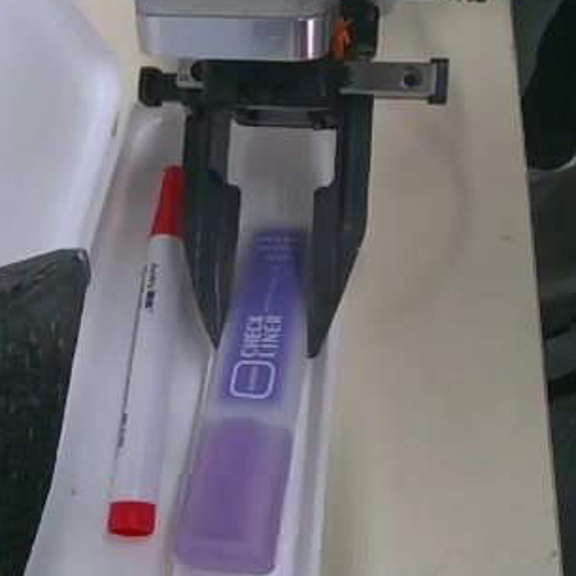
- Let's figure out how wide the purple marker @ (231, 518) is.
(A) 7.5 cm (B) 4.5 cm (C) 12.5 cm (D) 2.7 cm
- D
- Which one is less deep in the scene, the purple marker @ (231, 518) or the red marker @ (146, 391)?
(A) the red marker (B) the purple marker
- B
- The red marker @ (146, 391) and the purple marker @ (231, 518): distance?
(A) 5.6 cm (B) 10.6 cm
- A
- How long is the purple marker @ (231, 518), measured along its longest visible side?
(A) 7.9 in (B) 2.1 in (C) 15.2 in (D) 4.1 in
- D
